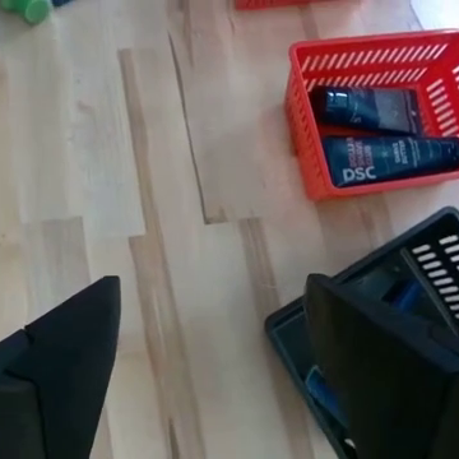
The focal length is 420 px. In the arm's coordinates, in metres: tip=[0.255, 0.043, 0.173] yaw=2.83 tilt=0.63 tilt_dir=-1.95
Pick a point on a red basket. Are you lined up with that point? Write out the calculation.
Red basket: pixel (435, 63)
Where the gripper would land, going straight down: (185, 324)
Error right in the image: about 0.200 m
Error up in the image: about 0.203 m
Image right, in the arm's axes = (cos(yaw), sin(yaw)) = (cos(2.83), sin(2.83)) = (-0.952, 0.307)
Image up, in the arm's axes = (-sin(yaw), cos(yaw)) = (-0.307, -0.952)
Move = error right * image right + error up * image up = 0.200 * (-0.952, 0.307) + 0.203 * (-0.307, -0.952) = (-0.253, -0.132) m
New position = tip + move = (0.255, 0.043) + (-0.253, -0.132) = (0.002, -0.089) m
Length of the move = sqrt((-0.253)^2 + (-0.132)^2) = 0.285 m
Lined up (within 0.02 m)? 0.285 >= 0.02, so no
